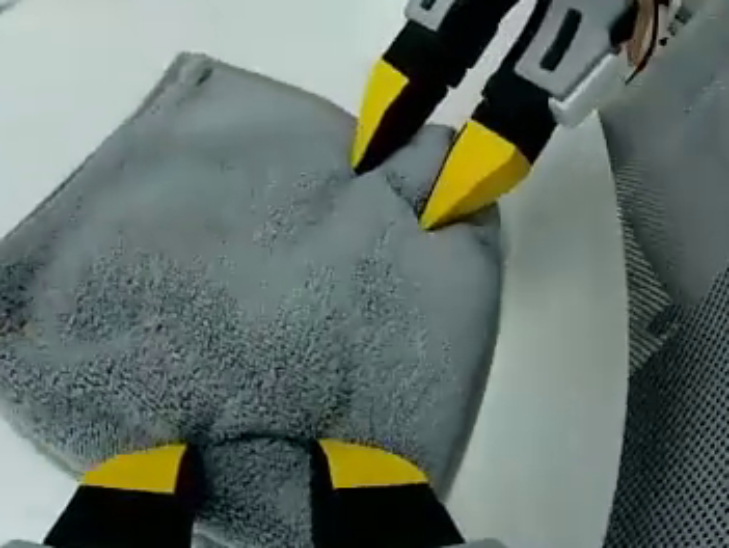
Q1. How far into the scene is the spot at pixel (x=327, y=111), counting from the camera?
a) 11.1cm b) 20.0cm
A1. b

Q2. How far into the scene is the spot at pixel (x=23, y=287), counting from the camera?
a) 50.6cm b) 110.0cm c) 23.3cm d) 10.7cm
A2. d

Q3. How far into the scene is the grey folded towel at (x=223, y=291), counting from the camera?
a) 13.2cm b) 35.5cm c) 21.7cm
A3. a

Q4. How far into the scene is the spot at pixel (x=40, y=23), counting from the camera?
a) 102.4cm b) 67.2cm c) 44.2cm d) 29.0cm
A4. d

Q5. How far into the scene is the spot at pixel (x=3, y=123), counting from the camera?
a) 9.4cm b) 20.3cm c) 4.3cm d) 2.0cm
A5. b

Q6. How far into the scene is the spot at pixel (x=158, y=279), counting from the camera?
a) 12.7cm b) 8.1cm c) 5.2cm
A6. a

